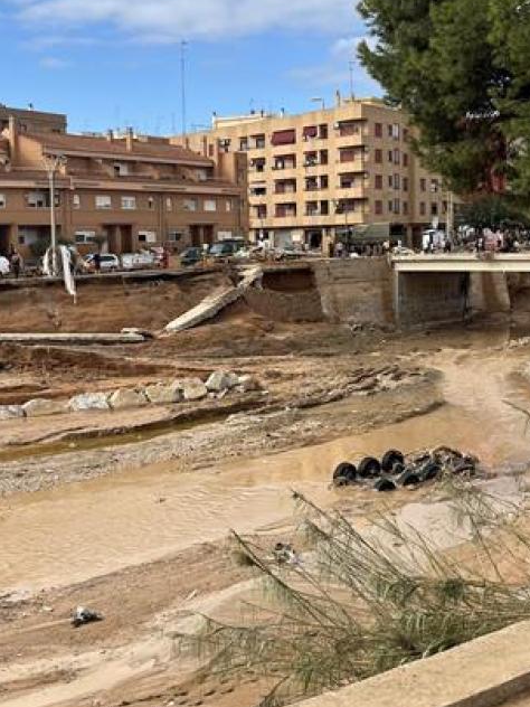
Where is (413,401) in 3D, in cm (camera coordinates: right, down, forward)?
(491, 157, 3123)

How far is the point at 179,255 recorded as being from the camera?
5903 centimetres

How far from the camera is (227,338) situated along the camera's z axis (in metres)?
43.1

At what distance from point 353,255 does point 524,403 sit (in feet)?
89.4

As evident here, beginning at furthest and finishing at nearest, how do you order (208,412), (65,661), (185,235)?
(185,235)
(208,412)
(65,661)

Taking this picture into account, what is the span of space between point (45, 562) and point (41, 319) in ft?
84.5

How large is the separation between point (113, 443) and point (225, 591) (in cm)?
1427

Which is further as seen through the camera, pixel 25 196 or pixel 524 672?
pixel 25 196

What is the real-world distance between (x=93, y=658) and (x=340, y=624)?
5.14 metres

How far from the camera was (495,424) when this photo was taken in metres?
26.9

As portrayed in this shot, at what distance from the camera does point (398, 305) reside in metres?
53.7

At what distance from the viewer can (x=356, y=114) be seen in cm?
7570

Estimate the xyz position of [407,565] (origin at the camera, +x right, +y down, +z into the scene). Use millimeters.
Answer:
(1247, 1853, 8253)

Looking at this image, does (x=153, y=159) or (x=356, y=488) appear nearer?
(x=356, y=488)

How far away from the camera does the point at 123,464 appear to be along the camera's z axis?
913 inches

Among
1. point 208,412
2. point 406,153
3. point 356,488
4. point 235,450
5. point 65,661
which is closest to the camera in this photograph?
point 65,661

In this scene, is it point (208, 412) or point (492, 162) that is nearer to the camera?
point (492, 162)

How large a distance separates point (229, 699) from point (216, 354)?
110 feet

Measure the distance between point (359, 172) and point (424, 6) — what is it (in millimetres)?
59019

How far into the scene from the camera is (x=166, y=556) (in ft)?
50.0

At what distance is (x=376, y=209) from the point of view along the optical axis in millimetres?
77116

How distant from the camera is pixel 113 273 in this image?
46.4 meters

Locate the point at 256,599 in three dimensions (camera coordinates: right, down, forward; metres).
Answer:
(-0.10, 2.88, 11.06)
